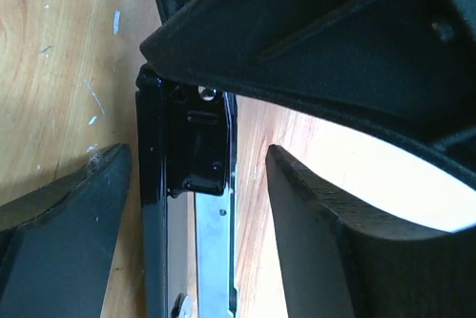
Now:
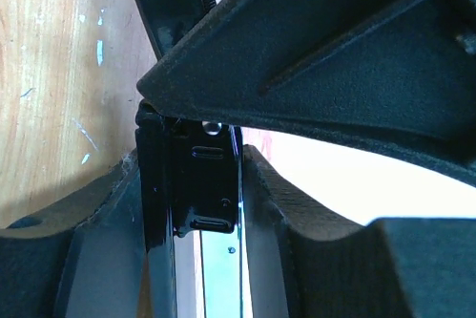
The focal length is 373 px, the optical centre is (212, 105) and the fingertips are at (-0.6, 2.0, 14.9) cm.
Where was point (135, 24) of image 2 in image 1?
[152, 0]
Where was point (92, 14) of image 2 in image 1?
out of view
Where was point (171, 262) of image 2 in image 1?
[163, 220]
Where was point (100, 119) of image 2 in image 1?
[110, 85]
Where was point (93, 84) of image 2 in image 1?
[106, 51]
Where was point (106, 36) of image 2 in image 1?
[124, 8]
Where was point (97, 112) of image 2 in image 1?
[108, 78]
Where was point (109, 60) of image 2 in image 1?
[124, 31]
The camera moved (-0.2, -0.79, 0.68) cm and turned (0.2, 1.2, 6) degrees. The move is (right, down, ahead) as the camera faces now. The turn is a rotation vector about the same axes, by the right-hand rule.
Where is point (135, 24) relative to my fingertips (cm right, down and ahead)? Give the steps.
Same point in image 1: (152, 0)
Lens distortion: small
Without the rotation = (152, 0) rotated by (-0.2, -1.2, -6) degrees = (133, 8)
Shift in y = 8 - 24 = -16 px
Pixels from centre = 8 - 105 = -97 px
Depth = (focal length * move down - pixels from centre * move ahead) / shift = (373 * (-0.79) - (-97) * 0.68) / (-16) = (-294.67 - (-65.96)) / (-16) = -228.71 / (-16) = 14.3 cm
Right of the camera = (x - centre x) * depth / focal length = (135 - 212) * 14.3 / 373 = -3.0 cm
Down from the camera = (y - centre y) * depth / focal length = (24 - 105) * 14.3 / 373 = -3.1 cm
From the fingertips = (right, down, depth) - fingertips = (-3.0, -3.1, 14.3) - (-0.6, 2.0, 14.9) = (-2.4, -5.1, -0.6) cm
Between the fingers? no
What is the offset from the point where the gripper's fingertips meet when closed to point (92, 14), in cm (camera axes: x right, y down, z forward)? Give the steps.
Same point in image 1: out of view, so can't triangulate
Estimated depth ~ 13.0 cm
Right of the camera = (x - centre x) * depth / focal length = (92 - 212) * 13.0 / 373 = -4.2 cm
Down from the camera = (y - centre y) * depth / focal length = (14 - 105) * 13.0 / 373 = -3.2 cm
From the fingertips = (right, down, depth) - fingertips = (-4.2, -3.2, 13.0) - (-0.6, 2.0, 14.9) = (-3.6, -5.2, -1.9) cm
Between the fingers? no
